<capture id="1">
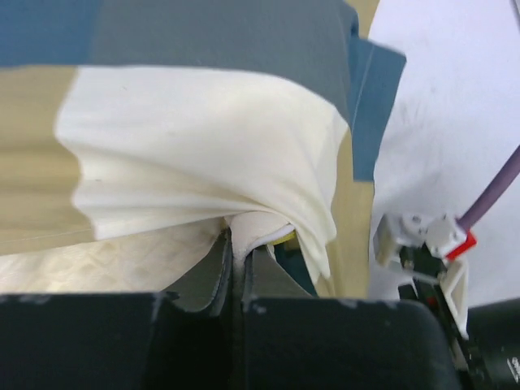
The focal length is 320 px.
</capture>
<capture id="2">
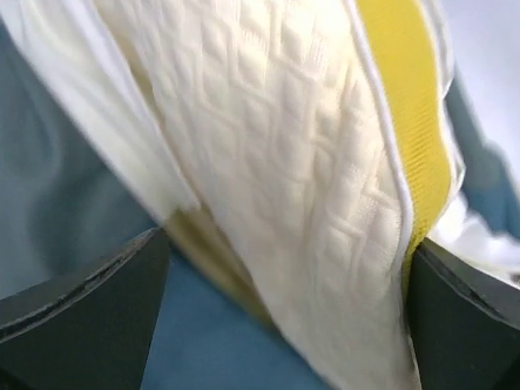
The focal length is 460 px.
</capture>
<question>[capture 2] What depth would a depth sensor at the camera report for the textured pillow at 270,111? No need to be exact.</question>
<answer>Approximately 130 mm</answer>
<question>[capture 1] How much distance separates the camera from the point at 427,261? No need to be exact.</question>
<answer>Approximately 194 mm</answer>
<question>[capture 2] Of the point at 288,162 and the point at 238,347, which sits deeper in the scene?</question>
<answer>The point at 238,347</answer>
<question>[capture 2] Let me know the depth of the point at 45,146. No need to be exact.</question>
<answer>Approximately 265 mm</answer>
